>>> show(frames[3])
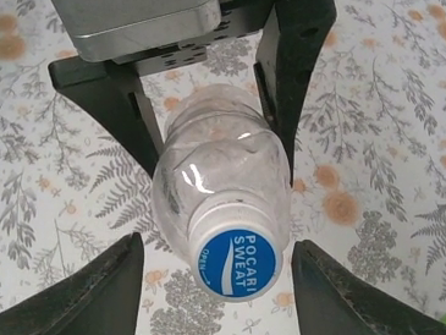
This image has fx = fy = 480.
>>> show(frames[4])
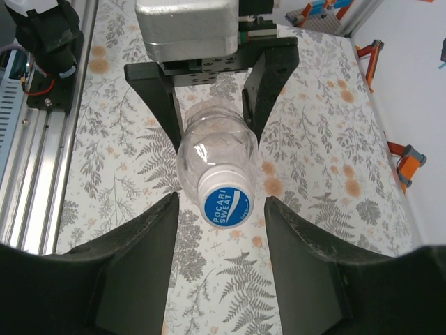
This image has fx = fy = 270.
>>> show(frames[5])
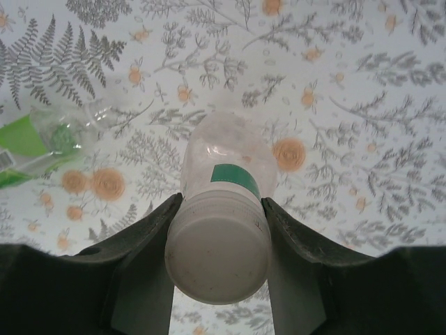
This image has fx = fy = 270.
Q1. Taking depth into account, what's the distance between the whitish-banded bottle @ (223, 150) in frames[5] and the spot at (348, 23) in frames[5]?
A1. About 7.6 inches.

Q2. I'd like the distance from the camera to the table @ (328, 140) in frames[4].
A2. It's 25.5 inches away.

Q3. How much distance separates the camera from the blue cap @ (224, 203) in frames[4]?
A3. Somewhere near 5.7 inches.

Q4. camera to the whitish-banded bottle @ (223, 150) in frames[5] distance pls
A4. That's 12.3 inches.

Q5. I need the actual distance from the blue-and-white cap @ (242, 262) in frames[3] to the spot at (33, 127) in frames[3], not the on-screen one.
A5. Roughly 17.7 inches.

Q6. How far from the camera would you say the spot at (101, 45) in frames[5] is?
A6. The spot at (101, 45) in frames[5] sits about 11.8 inches away.

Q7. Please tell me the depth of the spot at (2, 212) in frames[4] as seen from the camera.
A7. About 16.4 inches from the camera.

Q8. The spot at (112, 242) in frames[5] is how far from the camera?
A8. That's 3.3 inches.

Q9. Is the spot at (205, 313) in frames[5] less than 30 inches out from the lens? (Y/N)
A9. Y

